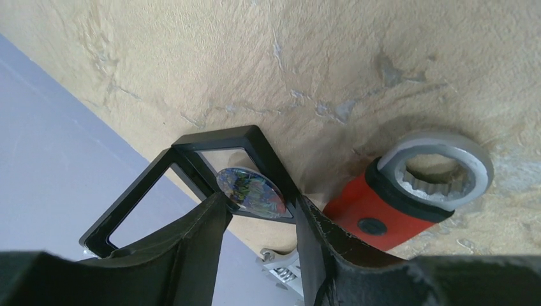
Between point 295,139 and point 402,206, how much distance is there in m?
0.05

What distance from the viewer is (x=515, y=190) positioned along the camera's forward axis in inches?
3.65

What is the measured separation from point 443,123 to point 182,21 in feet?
0.34

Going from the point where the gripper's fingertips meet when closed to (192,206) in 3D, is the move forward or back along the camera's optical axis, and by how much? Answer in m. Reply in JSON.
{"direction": "forward", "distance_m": 0.123}

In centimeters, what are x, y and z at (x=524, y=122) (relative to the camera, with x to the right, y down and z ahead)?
(7.0, -0.9, 7.6)

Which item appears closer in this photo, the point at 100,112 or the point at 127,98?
the point at 127,98

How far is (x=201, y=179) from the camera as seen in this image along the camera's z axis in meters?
0.19

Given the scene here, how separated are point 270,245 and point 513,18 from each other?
22.5 cm

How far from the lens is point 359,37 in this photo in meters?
0.08

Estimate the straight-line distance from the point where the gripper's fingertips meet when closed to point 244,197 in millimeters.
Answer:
20

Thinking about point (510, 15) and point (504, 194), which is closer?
point (510, 15)

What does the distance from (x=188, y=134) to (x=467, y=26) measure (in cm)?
14.7

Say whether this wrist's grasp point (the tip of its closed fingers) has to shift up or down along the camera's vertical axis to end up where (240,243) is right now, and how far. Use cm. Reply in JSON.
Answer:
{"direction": "down", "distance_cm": 6.9}

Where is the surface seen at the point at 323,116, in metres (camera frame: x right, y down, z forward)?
(0.020, -0.015, 0.110)

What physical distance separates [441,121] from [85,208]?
0.864 feet

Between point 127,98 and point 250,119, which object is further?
point 127,98

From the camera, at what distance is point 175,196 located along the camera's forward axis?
0.887 ft

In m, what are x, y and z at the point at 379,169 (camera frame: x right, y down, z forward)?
(0.039, 0.006, 0.101)

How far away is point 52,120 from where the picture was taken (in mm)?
229

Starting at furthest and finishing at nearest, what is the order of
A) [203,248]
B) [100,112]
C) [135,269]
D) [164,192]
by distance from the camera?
[164,192] > [100,112] > [203,248] > [135,269]

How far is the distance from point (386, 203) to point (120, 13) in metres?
0.14

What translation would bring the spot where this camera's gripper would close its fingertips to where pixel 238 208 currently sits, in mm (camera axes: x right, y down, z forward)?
(-17, 14, 46)

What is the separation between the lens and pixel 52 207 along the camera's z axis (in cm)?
21.9

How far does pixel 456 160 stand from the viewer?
82mm

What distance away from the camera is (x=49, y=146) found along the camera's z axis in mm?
225

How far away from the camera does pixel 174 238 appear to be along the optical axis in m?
0.09

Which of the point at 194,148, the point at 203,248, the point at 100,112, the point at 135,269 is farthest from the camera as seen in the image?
the point at 100,112
